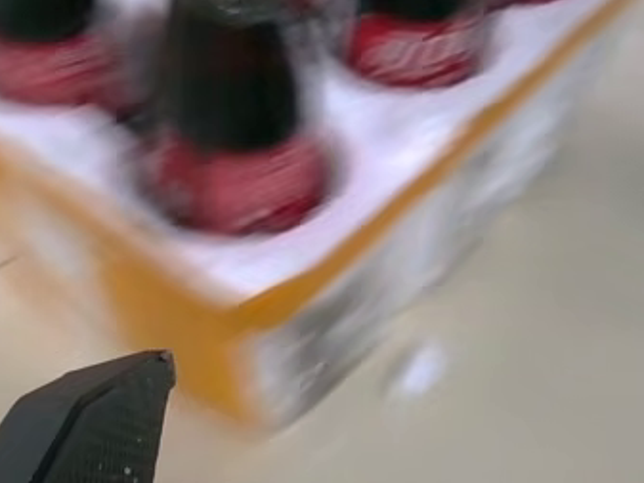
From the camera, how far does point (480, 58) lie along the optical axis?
264mm

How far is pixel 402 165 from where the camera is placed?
237 mm

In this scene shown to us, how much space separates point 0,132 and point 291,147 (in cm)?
9.0

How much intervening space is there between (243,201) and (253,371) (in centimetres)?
5.1

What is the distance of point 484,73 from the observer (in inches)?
10.43

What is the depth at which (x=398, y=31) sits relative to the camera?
24.7 centimetres

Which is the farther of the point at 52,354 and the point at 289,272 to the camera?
the point at 52,354

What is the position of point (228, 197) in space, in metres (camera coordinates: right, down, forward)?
(-0.025, -0.011, 0.205)

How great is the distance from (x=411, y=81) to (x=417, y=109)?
0.033ft

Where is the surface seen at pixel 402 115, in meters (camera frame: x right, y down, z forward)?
(0.026, -0.041, 0.249)

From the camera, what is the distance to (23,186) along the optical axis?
0.235 metres

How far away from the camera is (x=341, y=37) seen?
0.258 metres

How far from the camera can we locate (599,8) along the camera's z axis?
0.300 metres

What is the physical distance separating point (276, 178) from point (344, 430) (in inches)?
4.27

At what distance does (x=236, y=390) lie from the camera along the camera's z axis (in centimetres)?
23.6

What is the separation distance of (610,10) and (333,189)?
155mm

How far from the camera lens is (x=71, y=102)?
23.8 cm

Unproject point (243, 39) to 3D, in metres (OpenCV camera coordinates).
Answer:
(-0.019, -0.049, 0.191)

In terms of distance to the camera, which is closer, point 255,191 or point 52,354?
point 255,191

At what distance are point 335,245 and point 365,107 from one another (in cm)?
5.9
